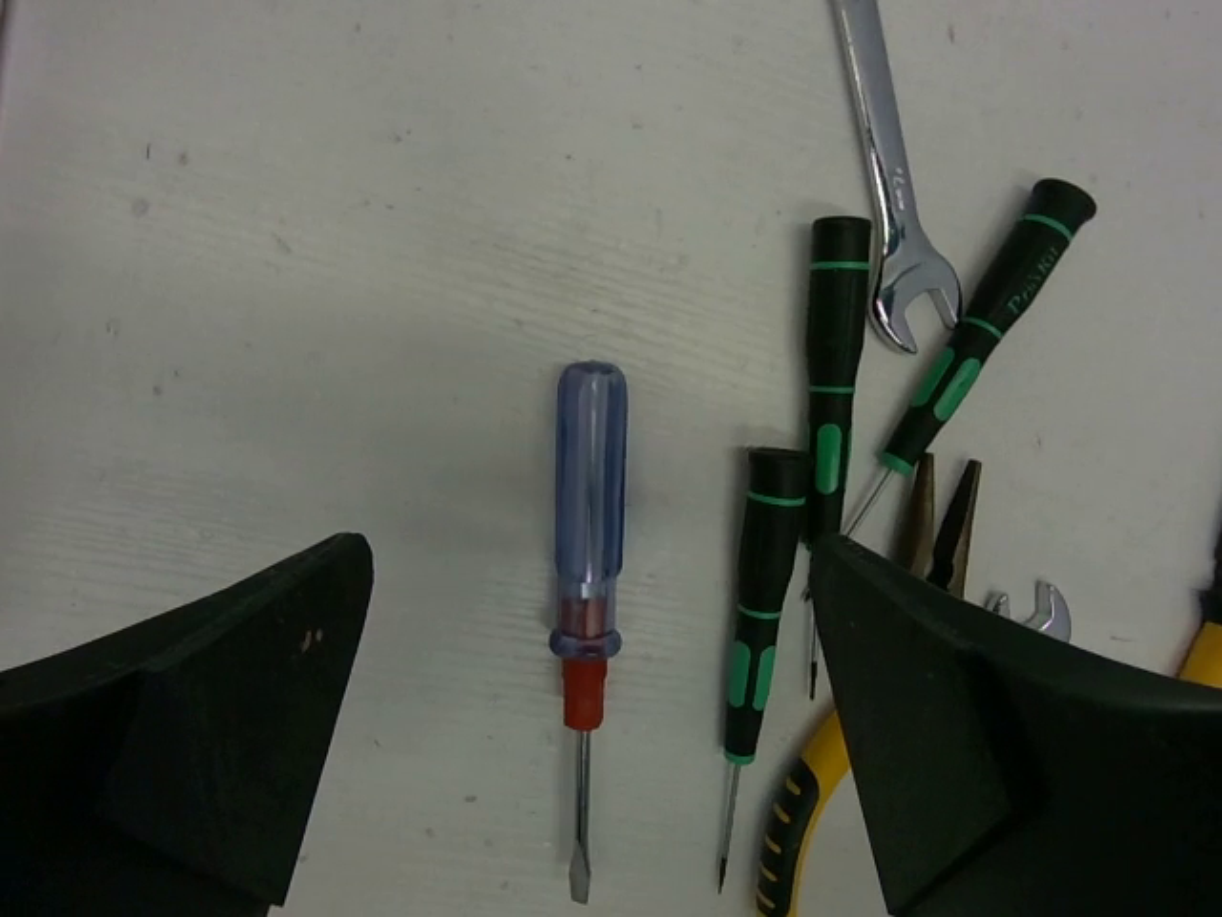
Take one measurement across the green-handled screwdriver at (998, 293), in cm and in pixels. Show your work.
Real size: about 9.8 cm
Opposite edges: (881, 462), (1073, 186)
Apparent size = sqrt((1073 - 881)^2 + (462 - 186)^2) = 336 px
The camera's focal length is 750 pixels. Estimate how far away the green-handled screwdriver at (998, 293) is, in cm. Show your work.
Distance from the camera = focal length * real size / apparent size = 750 * 9.8 / 336 = 21.9 cm
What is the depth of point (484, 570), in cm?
21.1
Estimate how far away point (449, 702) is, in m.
0.215
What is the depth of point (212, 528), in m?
0.196
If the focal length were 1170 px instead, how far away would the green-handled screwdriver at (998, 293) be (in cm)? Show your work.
Distance from the camera = focal length * real size / apparent size = 1170 * 9.8 / 336 = 34.1 cm
